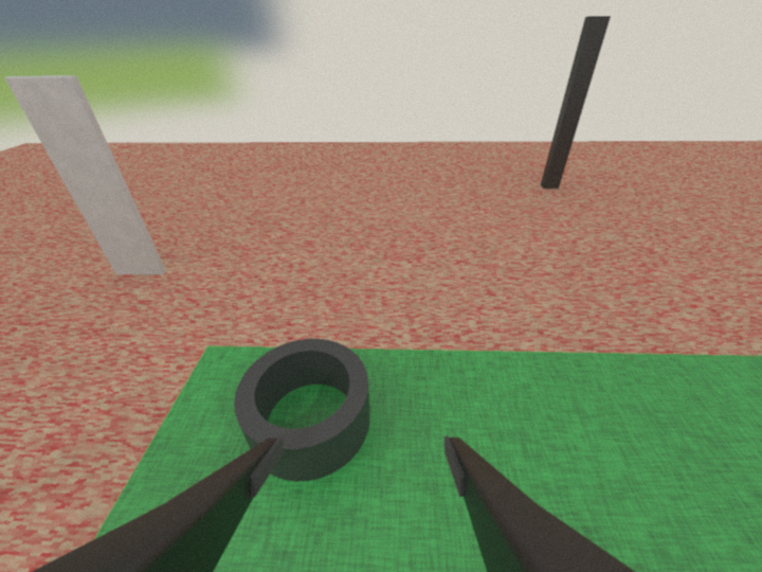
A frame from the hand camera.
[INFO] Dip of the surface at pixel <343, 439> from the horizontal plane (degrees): 90°
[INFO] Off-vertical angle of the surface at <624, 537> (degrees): 90°
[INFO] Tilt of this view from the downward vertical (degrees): 53°
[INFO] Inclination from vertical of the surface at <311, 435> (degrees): 90°
